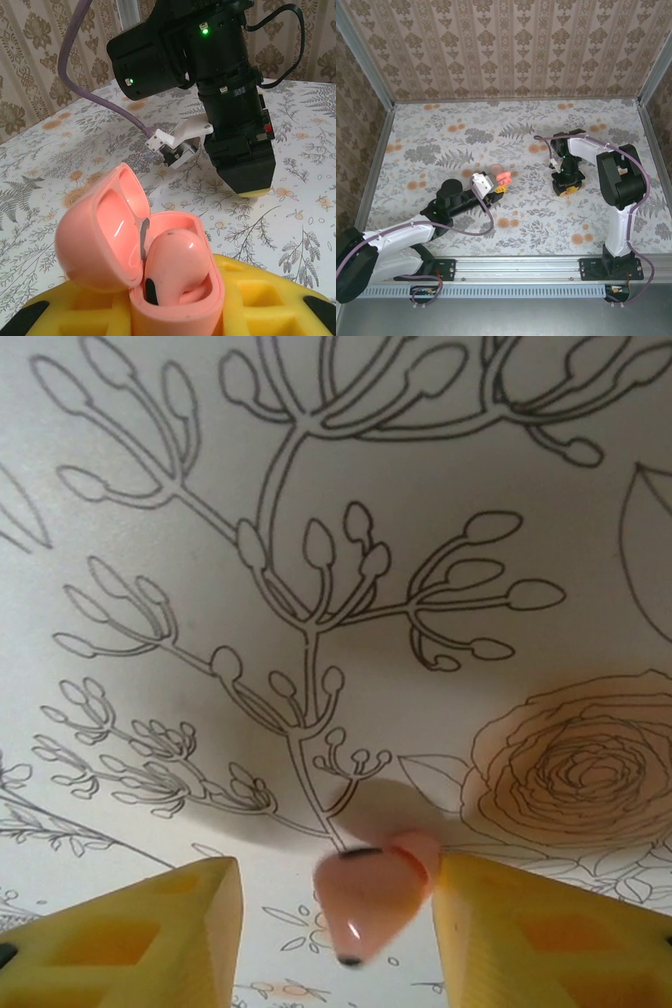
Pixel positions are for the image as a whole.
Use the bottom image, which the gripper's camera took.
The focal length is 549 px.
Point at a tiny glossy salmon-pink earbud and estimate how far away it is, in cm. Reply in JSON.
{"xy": [371, 895], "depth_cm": 8.5}
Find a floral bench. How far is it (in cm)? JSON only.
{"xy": [298, 505], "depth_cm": 5.5}
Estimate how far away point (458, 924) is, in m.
0.078
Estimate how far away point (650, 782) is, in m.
0.077
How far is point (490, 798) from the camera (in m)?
0.083
